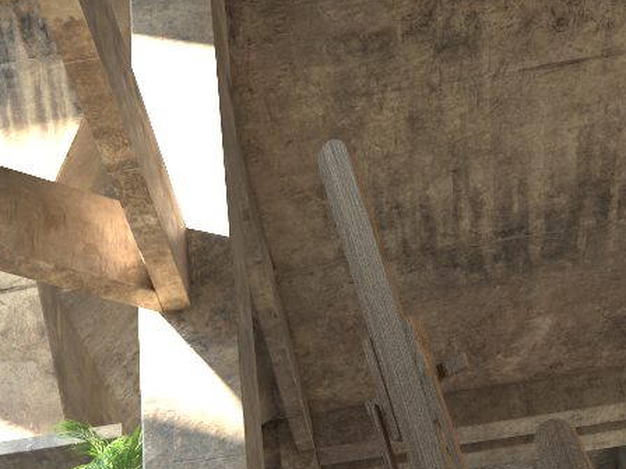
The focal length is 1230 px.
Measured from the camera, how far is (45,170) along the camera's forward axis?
10.3 metres

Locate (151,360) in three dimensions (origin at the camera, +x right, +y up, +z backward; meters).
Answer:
(-0.98, -0.77, -7.49)

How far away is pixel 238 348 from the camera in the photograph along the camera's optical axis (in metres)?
7.46

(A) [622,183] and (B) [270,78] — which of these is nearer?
(B) [270,78]

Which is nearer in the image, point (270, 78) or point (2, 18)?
point (2, 18)

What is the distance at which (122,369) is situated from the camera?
12.2 meters

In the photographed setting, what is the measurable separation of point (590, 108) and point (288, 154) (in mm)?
2905

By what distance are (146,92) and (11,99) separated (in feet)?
6.26

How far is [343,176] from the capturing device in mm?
1573

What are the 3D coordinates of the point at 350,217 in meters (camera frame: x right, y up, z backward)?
(0.05, 0.02, -1.55)

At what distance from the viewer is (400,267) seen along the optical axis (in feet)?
44.3

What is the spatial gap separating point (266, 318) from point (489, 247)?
8.35 ft

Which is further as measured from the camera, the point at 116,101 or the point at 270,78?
the point at 270,78

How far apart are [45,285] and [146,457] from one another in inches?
150

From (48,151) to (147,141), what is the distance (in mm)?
3444

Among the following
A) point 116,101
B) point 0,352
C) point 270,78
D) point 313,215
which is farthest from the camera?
point 313,215

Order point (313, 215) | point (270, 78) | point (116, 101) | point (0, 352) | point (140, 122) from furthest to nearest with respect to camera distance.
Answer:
point (313, 215), point (270, 78), point (0, 352), point (140, 122), point (116, 101)

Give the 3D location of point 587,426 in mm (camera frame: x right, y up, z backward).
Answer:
(3578, -2482, -15737)

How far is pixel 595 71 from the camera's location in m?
11.6

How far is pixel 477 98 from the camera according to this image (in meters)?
11.7

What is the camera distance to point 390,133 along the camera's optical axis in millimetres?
11956

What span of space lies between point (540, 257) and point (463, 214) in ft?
4.07

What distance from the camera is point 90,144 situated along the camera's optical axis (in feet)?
34.5
